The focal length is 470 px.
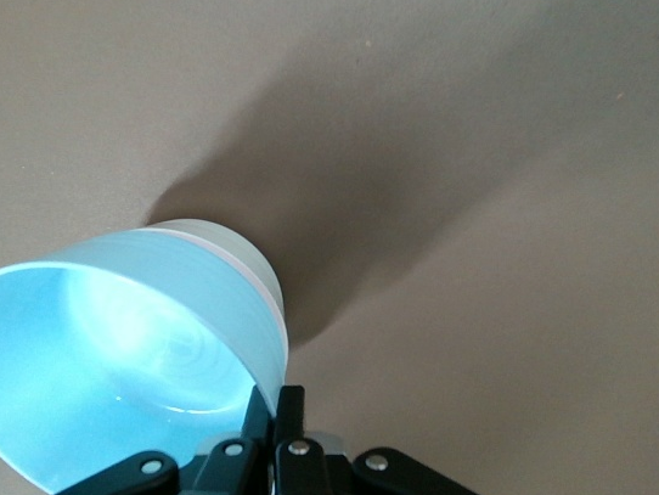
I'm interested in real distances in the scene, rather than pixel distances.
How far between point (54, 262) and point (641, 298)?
10.28 inches

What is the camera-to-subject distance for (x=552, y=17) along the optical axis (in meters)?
0.197

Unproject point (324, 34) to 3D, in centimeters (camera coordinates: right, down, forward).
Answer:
(-0.2, -9.5, 20.8)

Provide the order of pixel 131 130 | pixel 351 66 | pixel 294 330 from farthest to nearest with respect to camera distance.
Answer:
pixel 294 330
pixel 131 130
pixel 351 66

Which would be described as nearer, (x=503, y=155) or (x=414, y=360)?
(x=503, y=155)

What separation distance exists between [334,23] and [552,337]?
19.4 cm

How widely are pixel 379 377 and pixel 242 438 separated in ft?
0.544

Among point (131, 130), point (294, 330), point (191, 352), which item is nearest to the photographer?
point (191, 352)

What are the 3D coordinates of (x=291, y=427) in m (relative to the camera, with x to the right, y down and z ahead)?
(-0.011, 0.050, 0.131)

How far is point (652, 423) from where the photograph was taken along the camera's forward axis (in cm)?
27.1

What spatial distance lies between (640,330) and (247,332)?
216 mm

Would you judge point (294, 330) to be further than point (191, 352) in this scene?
Yes

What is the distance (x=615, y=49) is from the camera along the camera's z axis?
19.9 centimetres

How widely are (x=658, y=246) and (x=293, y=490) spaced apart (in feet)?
0.720

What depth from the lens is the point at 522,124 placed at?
21.5cm

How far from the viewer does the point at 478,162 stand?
0.223 metres

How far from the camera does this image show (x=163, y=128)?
231 millimetres

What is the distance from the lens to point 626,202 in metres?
0.224

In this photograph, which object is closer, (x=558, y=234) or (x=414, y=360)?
(x=558, y=234)

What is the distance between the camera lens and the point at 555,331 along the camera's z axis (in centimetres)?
25.5

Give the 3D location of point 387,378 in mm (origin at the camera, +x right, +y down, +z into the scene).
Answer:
(33, 77, 278)

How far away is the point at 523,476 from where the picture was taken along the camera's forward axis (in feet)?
0.971
